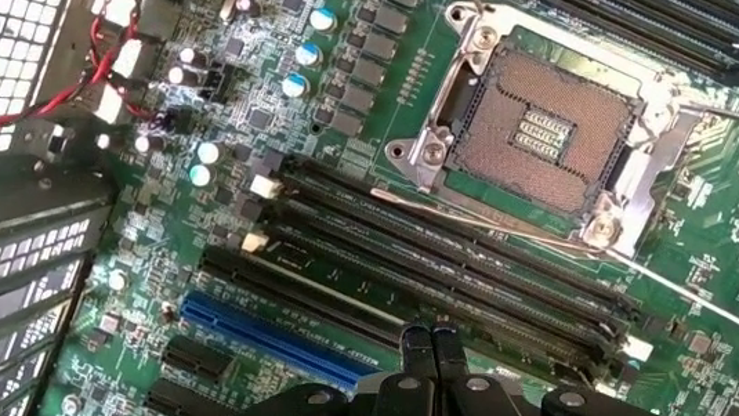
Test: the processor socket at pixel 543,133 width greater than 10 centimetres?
No.
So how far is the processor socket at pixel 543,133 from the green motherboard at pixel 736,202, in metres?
About 0.079 metres.
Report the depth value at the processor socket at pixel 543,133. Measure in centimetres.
About 20.5 centimetres.
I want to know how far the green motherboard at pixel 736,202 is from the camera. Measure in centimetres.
About 20.5 centimetres.
